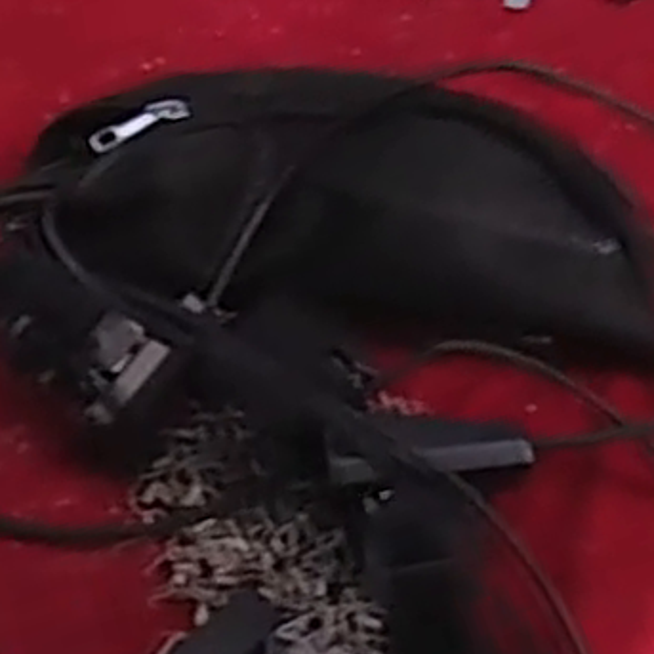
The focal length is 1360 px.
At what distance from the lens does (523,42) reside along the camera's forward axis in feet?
2.512

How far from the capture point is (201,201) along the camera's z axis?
55.8 centimetres

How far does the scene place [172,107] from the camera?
0.566 meters

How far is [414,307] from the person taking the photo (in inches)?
21.76

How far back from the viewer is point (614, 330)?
55.3 cm

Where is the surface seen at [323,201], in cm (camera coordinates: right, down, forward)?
(-0.2, -5.2, 55.5)

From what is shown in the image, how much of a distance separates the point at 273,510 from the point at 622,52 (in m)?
0.386

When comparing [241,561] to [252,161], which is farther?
[252,161]

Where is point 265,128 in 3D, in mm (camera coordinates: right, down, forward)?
(-25, -81, 553)

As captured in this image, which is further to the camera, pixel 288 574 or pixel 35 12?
pixel 35 12

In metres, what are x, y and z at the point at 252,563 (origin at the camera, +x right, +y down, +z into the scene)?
(-0.026, 0.084, 0.483)

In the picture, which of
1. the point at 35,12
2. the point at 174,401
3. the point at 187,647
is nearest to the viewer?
the point at 187,647

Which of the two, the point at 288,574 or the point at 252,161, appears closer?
the point at 288,574

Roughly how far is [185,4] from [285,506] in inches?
14.79

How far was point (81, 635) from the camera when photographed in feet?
1.529

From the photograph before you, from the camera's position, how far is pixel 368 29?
76.6 cm

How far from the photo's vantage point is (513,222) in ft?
1.815

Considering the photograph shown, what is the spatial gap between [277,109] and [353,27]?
9.01 inches

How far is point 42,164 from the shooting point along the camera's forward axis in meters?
0.574

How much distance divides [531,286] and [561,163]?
52mm

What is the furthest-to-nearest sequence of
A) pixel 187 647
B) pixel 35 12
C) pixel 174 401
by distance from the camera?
pixel 35 12 → pixel 174 401 → pixel 187 647

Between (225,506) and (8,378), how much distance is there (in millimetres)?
115

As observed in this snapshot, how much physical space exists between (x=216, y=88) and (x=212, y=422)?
0.448 feet
